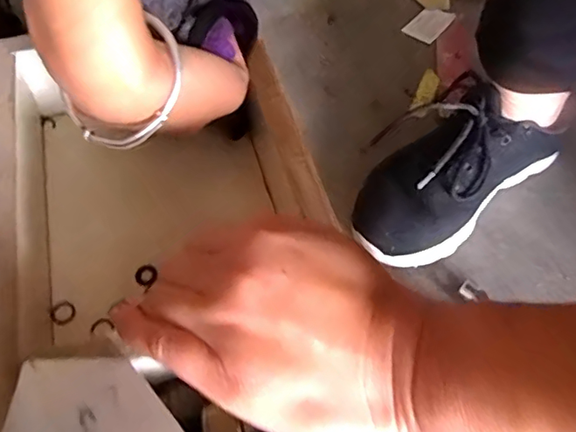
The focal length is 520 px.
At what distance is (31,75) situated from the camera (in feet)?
1.10

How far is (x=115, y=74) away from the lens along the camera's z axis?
21.9 cm

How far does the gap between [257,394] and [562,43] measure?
32.2cm

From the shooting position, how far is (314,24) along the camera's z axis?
644 millimetres

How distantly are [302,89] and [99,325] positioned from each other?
379 mm

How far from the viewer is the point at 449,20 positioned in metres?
0.62

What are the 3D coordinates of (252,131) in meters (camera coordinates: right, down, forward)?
(-0.024, -0.057, 0.349)

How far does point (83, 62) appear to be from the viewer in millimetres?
213

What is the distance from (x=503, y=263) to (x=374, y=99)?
0.720ft

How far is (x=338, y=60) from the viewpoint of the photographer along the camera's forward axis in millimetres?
608

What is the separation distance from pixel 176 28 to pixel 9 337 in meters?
0.17

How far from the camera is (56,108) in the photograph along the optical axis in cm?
36.6

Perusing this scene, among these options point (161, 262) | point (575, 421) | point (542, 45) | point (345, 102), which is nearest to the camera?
point (575, 421)

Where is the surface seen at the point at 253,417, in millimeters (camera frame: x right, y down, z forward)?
(-12, 72, 185)

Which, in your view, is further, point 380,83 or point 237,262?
point 380,83

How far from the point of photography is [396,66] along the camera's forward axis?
1.954 feet

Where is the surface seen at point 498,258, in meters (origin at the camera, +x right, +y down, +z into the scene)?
(0.184, 0.037, 0.465)

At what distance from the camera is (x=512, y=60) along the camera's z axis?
374mm

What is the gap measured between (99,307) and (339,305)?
0.539ft

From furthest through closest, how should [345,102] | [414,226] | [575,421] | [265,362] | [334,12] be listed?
[334,12]
[345,102]
[414,226]
[265,362]
[575,421]

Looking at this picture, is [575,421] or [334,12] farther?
[334,12]

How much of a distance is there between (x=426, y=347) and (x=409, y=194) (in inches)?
10.97

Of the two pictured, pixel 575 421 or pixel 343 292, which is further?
pixel 343 292
